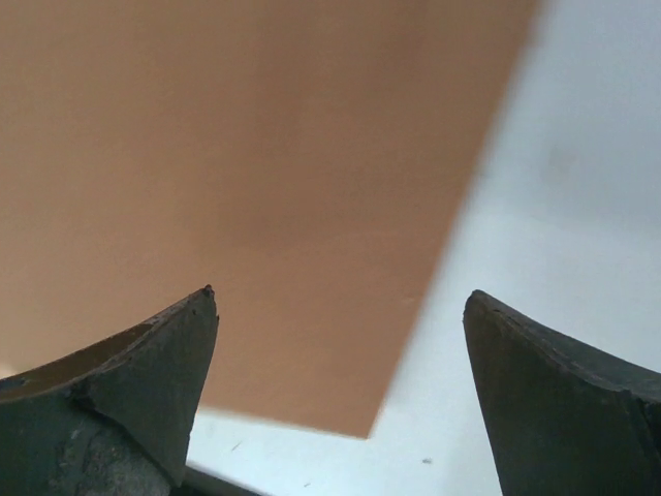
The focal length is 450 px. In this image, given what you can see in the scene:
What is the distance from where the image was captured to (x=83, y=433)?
2.92 inches

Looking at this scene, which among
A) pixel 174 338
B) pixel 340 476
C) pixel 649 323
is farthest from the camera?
pixel 340 476

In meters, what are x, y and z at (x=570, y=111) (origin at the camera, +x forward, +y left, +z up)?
(0.258, -0.142, 0.081)

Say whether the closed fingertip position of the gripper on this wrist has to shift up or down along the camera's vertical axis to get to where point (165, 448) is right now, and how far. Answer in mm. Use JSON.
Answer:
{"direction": "down", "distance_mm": 32}

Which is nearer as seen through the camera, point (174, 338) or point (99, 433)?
point (99, 433)

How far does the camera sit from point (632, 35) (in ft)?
0.812

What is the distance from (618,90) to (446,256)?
137mm

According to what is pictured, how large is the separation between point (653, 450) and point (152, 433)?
0.095 m

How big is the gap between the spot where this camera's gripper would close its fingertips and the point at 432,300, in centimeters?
14.8

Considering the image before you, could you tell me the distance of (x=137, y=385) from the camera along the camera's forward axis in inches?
3.67

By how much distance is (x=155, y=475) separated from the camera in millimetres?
102

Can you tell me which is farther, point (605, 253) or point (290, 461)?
point (290, 461)

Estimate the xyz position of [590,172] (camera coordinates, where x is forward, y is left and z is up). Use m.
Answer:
(0.255, -0.153, 0.045)

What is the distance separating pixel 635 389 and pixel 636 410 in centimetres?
1.0

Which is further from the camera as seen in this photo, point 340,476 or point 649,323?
point 340,476

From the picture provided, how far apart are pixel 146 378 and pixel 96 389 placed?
20 mm

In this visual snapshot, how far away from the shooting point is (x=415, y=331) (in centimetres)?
28.5

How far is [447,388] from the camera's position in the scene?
0.921 feet

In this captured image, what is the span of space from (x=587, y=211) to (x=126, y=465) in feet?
0.861

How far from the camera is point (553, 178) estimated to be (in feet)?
0.857

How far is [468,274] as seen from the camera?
0.276 m

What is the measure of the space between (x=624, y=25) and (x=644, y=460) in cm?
27.6

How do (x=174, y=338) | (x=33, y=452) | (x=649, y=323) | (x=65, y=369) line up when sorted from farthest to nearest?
(x=649, y=323) → (x=174, y=338) → (x=65, y=369) → (x=33, y=452)

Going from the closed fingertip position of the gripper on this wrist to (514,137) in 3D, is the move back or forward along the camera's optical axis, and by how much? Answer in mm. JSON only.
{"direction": "forward", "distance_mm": 118}

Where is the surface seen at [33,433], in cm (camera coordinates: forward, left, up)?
(6.2, 4.1, -2.6)

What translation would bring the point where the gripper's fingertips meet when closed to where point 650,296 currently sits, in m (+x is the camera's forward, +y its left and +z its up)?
(0.098, -0.180, -0.011)

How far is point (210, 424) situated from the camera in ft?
1.084
